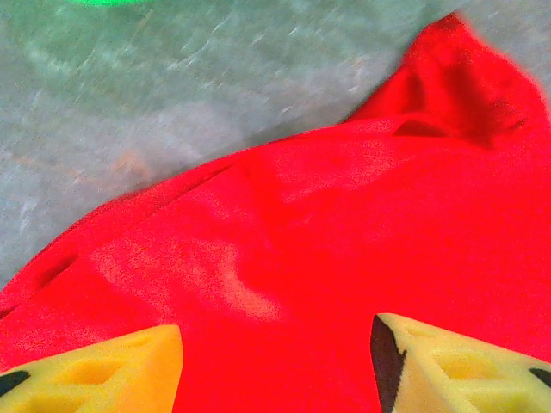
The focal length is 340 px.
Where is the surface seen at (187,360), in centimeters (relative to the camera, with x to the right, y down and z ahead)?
(-4.4, 7.9, 17.5)

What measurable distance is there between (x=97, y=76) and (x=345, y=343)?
0.658 ft

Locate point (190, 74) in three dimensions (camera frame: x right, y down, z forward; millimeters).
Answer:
(-41, -68, 174)

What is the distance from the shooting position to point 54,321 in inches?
5.99

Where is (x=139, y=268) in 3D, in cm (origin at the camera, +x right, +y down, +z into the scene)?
(-6.3, 3.0, 16.2)

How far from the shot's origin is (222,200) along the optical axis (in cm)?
16.6

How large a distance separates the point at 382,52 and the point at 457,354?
191 mm

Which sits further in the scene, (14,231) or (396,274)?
(396,274)

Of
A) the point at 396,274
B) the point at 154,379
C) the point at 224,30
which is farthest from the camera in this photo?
the point at 396,274

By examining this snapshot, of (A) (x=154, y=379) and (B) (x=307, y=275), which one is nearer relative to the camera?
(A) (x=154, y=379)

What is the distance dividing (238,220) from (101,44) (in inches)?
4.22

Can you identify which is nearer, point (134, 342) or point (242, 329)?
point (134, 342)

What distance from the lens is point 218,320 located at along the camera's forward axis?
0.585ft

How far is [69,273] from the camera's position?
0.496 feet

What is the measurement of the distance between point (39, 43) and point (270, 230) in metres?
0.139

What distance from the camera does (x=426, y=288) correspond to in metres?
0.225

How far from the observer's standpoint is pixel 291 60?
0.190 metres

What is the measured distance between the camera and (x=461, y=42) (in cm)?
20.2

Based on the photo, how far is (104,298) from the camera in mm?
160

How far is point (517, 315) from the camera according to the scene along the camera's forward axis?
246 millimetres

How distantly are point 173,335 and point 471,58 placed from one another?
222 mm

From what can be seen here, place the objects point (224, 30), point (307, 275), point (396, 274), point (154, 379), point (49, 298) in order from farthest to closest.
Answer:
point (396, 274)
point (307, 275)
point (224, 30)
point (49, 298)
point (154, 379)

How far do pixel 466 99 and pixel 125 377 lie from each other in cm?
22.6
